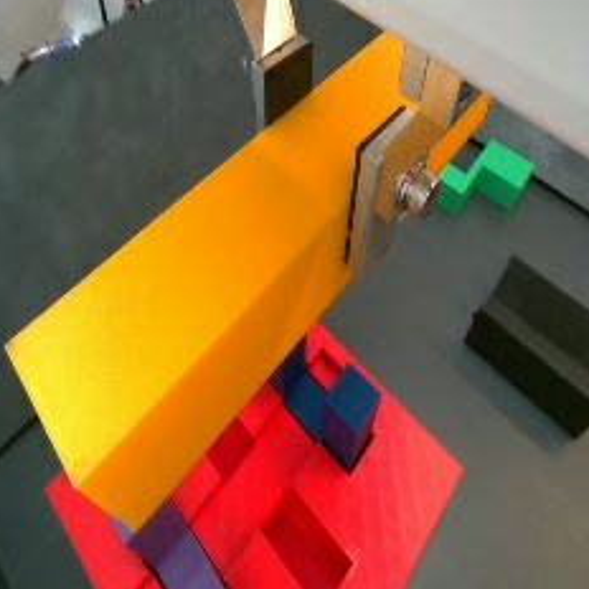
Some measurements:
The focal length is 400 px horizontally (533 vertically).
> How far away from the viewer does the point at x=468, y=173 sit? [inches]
About 19 in.
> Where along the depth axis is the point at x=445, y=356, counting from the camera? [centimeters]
Roughly 41 cm.
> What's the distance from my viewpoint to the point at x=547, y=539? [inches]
Close to 13 in.
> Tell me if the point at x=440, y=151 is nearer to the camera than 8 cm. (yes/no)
no
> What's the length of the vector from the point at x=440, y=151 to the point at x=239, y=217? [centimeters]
Approximately 11 cm.
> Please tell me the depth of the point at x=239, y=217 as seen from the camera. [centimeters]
13 cm.
